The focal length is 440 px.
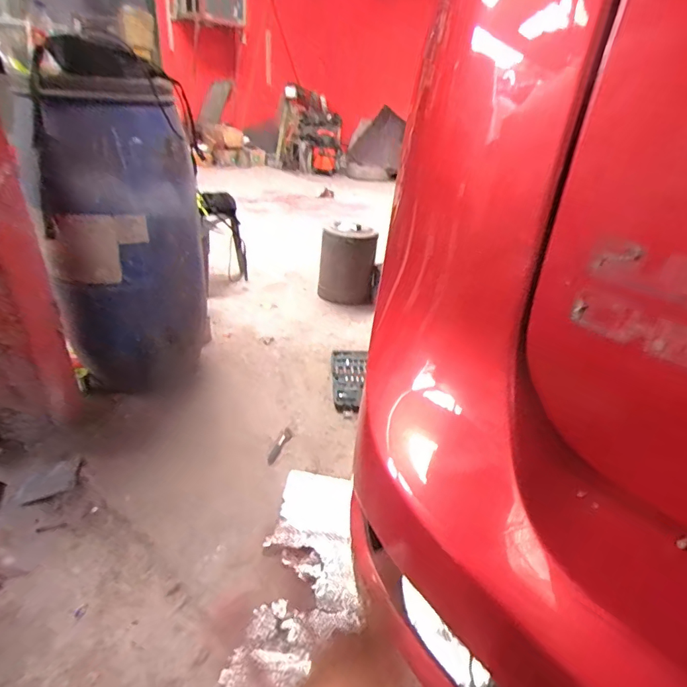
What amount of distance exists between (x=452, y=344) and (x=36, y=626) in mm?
1047

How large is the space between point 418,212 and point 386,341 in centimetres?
13.2

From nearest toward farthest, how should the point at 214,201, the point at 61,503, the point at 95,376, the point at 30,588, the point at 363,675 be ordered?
the point at 363,675, the point at 30,588, the point at 61,503, the point at 95,376, the point at 214,201

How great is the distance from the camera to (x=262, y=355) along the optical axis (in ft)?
6.378

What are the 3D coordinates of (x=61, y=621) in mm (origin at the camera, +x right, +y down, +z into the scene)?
(-590, 581, 919)

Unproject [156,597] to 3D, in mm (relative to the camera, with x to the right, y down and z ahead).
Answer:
(-411, 559, 967)

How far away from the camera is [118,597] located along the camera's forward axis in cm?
97.4

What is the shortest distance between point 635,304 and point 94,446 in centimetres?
140.8

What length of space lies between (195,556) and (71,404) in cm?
63.1

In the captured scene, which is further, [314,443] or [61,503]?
[314,443]

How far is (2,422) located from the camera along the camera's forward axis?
1.264 m

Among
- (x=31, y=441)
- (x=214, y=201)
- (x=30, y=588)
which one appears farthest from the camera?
(x=214, y=201)

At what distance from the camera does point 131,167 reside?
1.293 m

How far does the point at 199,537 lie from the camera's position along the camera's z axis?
1081 millimetres

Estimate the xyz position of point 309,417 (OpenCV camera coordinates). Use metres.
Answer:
(-0.119, 0.257, 1.531)

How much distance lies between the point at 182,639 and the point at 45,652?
26.5 cm

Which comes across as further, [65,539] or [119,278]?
[119,278]

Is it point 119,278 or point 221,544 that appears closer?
point 221,544

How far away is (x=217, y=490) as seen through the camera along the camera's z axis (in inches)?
47.76

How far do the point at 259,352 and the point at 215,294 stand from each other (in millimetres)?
938

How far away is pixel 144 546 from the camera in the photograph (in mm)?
1066

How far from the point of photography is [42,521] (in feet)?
3.705

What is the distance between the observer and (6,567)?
355 millimetres
